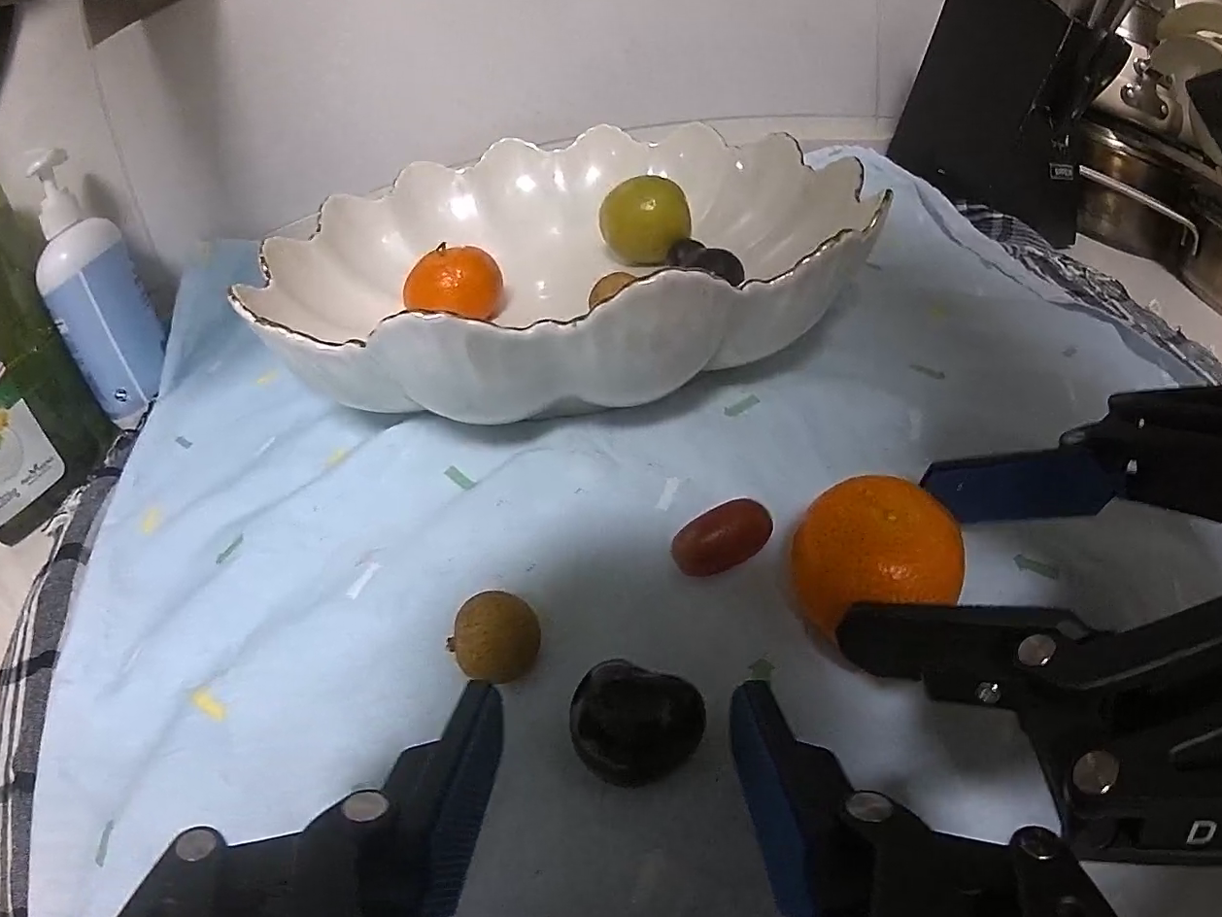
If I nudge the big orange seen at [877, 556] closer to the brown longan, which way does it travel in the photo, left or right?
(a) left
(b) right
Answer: a
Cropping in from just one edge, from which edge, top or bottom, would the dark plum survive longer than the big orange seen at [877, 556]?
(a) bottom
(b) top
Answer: b
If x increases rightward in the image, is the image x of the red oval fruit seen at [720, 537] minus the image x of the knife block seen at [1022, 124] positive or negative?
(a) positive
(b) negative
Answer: b
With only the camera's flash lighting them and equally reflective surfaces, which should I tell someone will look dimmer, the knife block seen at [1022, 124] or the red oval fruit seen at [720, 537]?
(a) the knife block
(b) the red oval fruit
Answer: a
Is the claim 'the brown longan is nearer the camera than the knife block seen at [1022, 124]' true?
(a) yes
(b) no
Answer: a
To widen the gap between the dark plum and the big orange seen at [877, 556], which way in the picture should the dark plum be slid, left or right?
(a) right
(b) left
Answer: b
